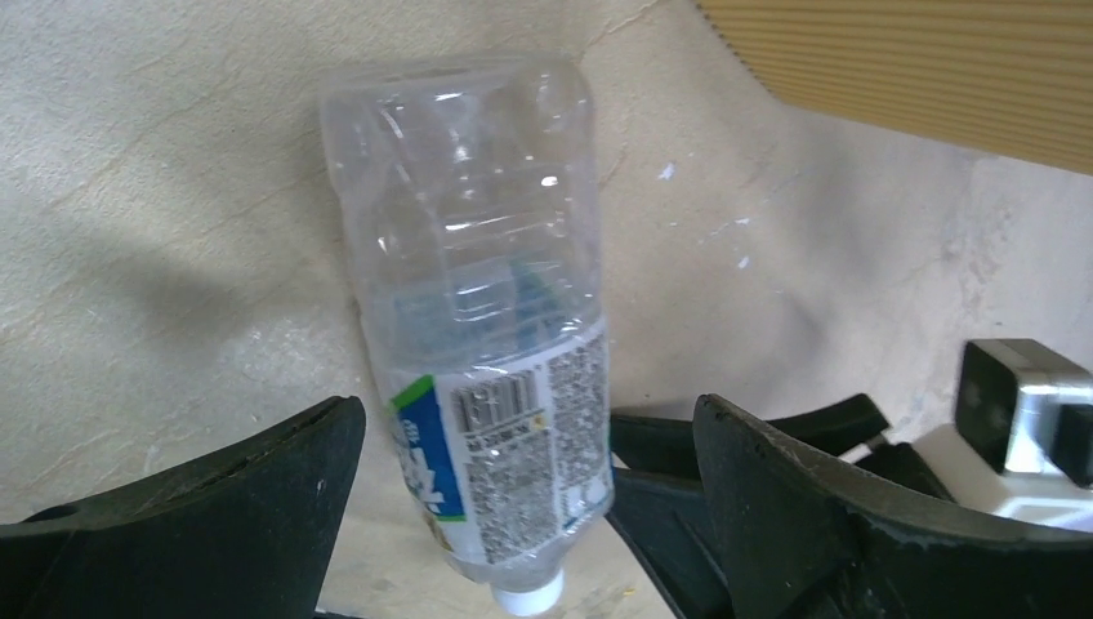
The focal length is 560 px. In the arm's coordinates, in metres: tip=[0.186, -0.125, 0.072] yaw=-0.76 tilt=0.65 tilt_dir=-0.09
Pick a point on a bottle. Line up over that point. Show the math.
Bottle: pixel (513, 381)
Spot straight below the gripper: (526, 404)
Error right in the image ≈ -0.003 m
Error up in the image ≈ 0.007 m
Image right, in the arm's axes = (cos(yaw), sin(yaw)) = (cos(-0.76), sin(-0.76)) = (0.725, -0.689)
Image up, in the arm's axes = (-sin(yaw), cos(yaw)) = (0.689, 0.725)
Move = error right × image right + error up × image up = -0.003 × (0.725, -0.689) + 0.007 × (0.689, 0.725) = (0.003, 0.007) m
Goal = tip + move = (0.186, -0.125) + (0.003, 0.007) = (0.189, -0.118) m
Length of the move = √(0.003² + 0.007²) = 0.008 m
Lined up before moving (within 0.02 m)? 0.008 < 0.02, so yes
